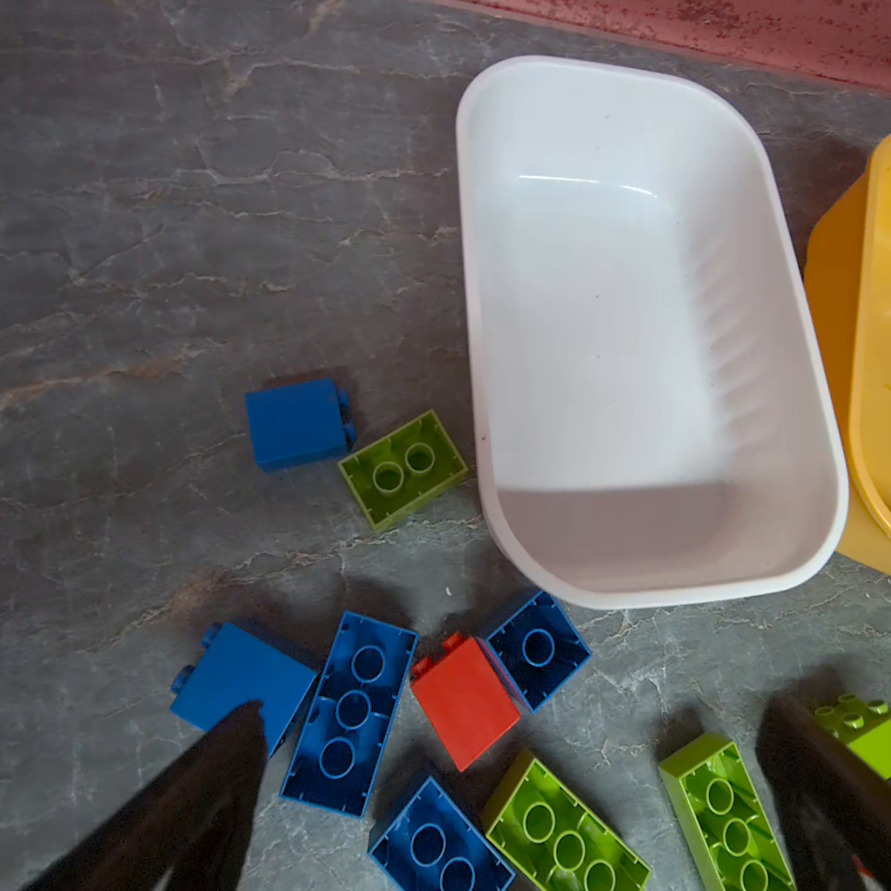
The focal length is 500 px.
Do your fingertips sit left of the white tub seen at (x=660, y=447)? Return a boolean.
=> true
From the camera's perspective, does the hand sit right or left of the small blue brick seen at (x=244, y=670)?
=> right
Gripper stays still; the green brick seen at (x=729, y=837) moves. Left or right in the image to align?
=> left
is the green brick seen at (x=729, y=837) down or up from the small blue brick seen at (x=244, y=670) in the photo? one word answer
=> down
